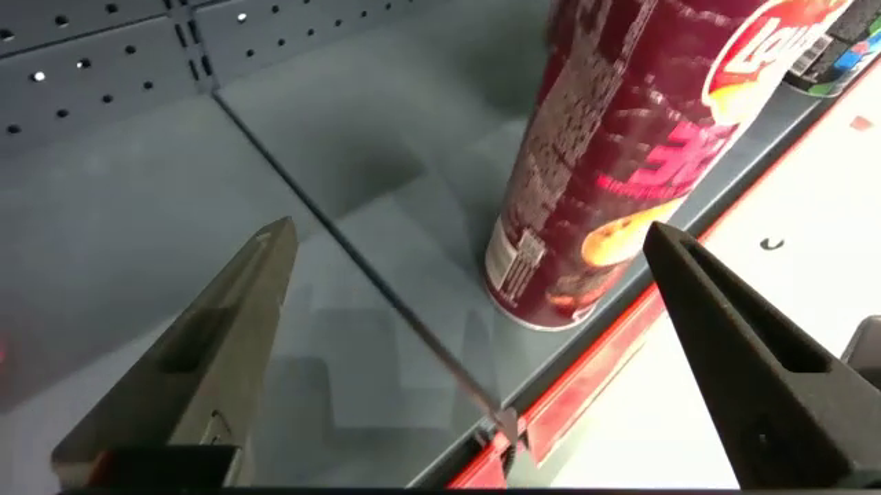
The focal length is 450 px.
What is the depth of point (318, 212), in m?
0.27
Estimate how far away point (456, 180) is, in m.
0.29
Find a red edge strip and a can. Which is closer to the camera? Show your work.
Red edge strip: at (573, 392), depth ≈ 24.0 cm
Can: at (665, 69), depth ≈ 11.5 cm
Compare the depths: 11.5 < 24.0
Closer: can
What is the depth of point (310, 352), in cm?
21.3
